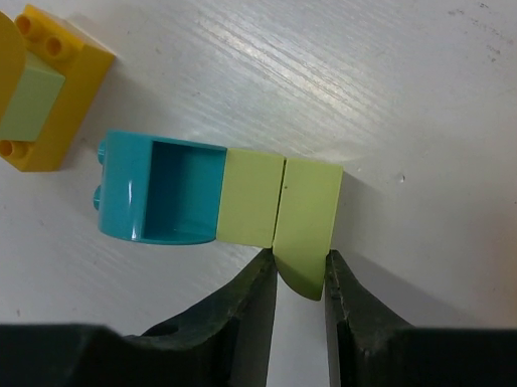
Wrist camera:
Give me a length estimate for the light green brick near 32,101. Report lengths in centimeters. Use a full sentence.
=> The longest visible dimension of the light green brick near 32,101 is 3.2 cm.
How wide should I open the fingers to get around the light green brick near 32,101? Report lengths in centimeters. Use a full sentence.
=> Side to side, the width of the light green brick near 32,101 is about 1.5 cm.
Range to the light green brick near 32,101? Report lengths in centimeters. Use a full sentence.
=> The camera sees the light green brick near 32,101 at a depth of 15.2 cm.
